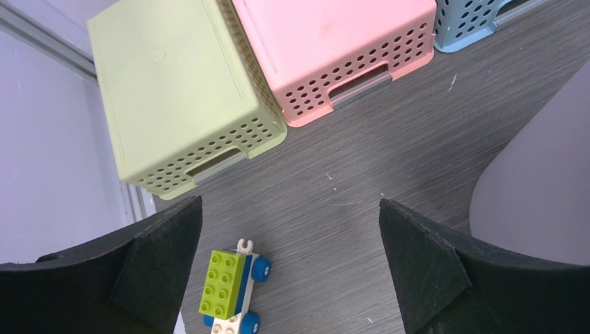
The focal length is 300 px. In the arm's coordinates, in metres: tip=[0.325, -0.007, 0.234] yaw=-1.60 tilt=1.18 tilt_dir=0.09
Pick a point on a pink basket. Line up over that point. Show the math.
Pink basket: at (322, 41)
Going straight down, the gripper lands at: (343, 236)
Offset right in the image ~ -0.002 m
Offset up in the image ~ 0.199 m
Image right, in the arm's axes = (cos(yaw), sin(yaw)) = (cos(-1.60), sin(-1.60)) = (-0.029, -1.000)
Image up, in the arm's axes = (-sin(yaw), cos(yaw)) = (1.000, -0.029)
Move = offset right * image right + offset up * image up = -0.002 * (-0.029, -1.000) + 0.199 * (1.000, -0.029) = (0.199, -0.004) m
Goal = tip + move = (0.325, -0.007) + (0.199, -0.004) = (0.524, -0.011) m
Distance to move = sqrt(0.199**2 + (-0.004)**2) = 0.199 m
Lined up already (within 0.02 m)? 0.199 >= 0.02, so no
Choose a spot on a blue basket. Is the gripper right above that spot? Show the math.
Blue basket: at (467, 20)
Going straight down, the gripper lands at: (343, 236)
Offset right in the image ~ 0.155 m
Offset up in the image ~ 0.231 m
Image right, in the arm's axes = (cos(yaw), sin(yaw)) = (cos(-1.60), sin(-1.60)) = (-0.029, -1.000)
Image up, in the arm's axes = (-sin(yaw), cos(yaw)) = (1.000, -0.029)
Move = offset right * image right + offset up * image up = 0.155 * (-0.029, -1.000) + 0.231 * (1.000, -0.029) = (0.227, -0.162) m
Goal = tip + move = (0.325, -0.007) + (0.227, -0.162) = (0.552, -0.169) m
Distance to move = sqrt(0.227**2 + (-0.162)**2) = 0.279 m
Lined up (within 0.02 m)? 0.279 >= 0.02, so no
